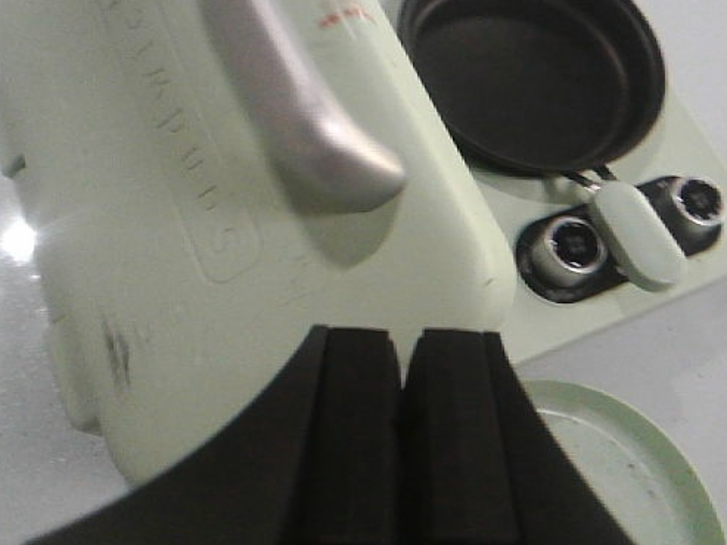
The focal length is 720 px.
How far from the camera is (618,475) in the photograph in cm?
40.4

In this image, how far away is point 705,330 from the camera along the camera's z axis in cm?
45.2

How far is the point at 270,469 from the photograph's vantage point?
79mm

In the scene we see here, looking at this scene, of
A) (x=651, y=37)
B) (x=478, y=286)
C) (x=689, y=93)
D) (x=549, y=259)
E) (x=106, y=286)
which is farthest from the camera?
(x=689, y=93)

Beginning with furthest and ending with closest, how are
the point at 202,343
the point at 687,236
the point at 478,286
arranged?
the point at 687,236
the point at 202,343
the point at 478,286

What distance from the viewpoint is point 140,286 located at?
274 mm

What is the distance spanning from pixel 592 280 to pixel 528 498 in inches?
12.66

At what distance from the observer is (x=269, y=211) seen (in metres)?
0.237

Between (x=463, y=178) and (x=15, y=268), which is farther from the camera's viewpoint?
(x=15, y=268)

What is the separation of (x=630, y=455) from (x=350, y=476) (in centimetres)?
36.8

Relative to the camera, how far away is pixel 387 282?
21.1 centimetres

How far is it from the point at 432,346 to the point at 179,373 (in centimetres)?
17.3

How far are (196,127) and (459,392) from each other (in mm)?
186

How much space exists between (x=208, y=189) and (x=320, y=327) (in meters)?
0.150

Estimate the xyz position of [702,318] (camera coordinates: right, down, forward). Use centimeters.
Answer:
(21.6, 3.0, 45.5)

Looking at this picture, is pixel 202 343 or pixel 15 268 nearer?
pixel 202 343

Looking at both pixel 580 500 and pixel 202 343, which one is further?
pixel 202 343

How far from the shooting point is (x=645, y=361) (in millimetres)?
437

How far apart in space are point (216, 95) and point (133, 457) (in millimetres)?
135

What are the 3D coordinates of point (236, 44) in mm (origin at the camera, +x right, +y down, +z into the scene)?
(-35, -64, 201)

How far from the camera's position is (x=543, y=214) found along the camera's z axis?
395 millimetres

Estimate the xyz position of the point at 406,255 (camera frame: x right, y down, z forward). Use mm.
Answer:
(12, -5, 207)

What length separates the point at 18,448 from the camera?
369 mm
